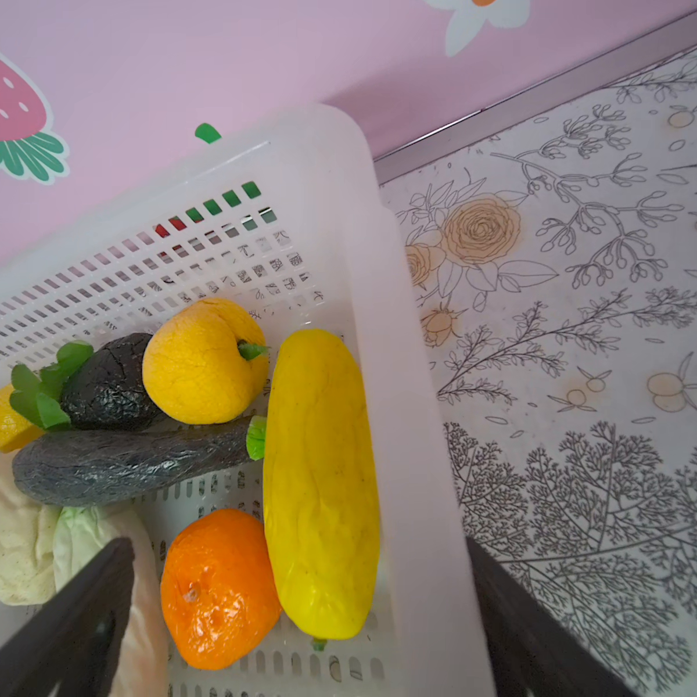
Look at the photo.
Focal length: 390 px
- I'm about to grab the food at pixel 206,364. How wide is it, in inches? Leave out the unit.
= 2.6
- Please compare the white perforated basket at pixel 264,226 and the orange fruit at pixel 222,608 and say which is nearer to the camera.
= orange fruit
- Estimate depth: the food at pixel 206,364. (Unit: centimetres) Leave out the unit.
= 19.6
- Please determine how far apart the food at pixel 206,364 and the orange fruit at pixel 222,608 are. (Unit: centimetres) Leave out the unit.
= 10.1
